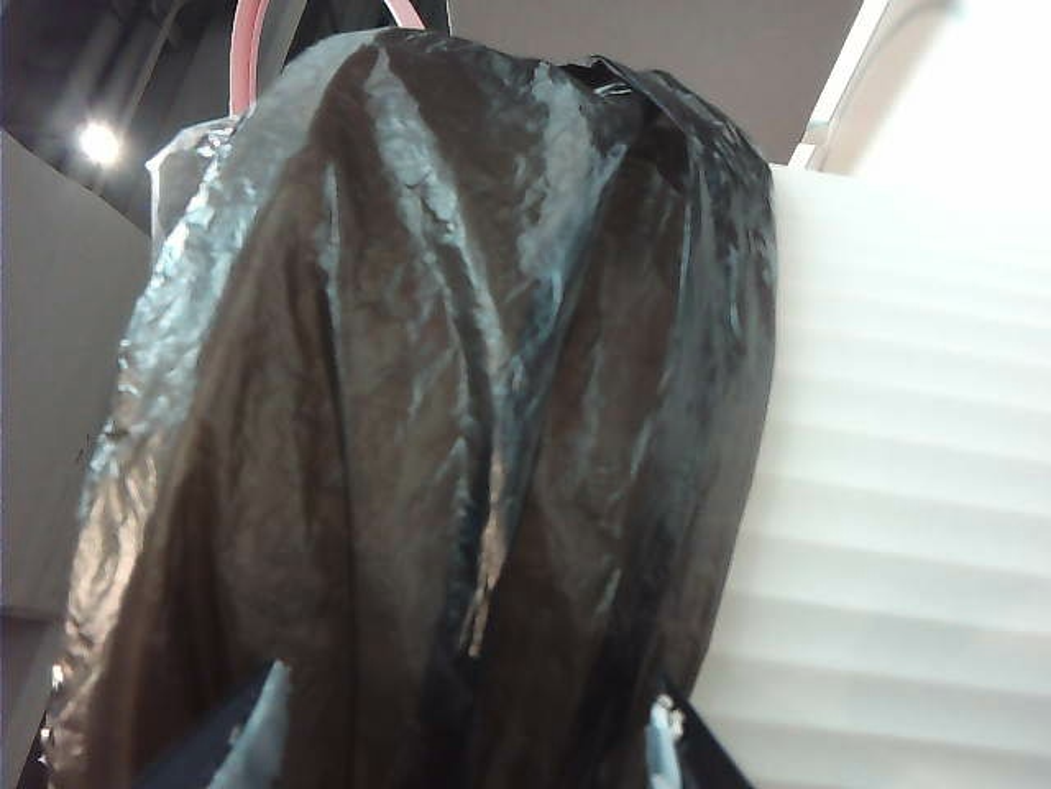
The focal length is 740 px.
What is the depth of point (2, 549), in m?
2.244
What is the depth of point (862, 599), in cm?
11.2
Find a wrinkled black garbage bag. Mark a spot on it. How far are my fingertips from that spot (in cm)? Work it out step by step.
Where the fingertips would meet: at (465, 683), depth ≈ 9.6 cm
Wrinkled black garbage bag: at (424, 459), depth ≈ 10.3 cm
Ahead = object depth - fingertip depth = 10.3 - 9.6 = 0.7 cm
Right of the fingertips ≈ -0.6 cm
Down from the fingertips ≈ -2.8 cm
Distance = √(ahead² + right² + down²) = √(0.7² + (-0.6)² + (-2.8)²) = 2.9 cm
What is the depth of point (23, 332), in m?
2.297
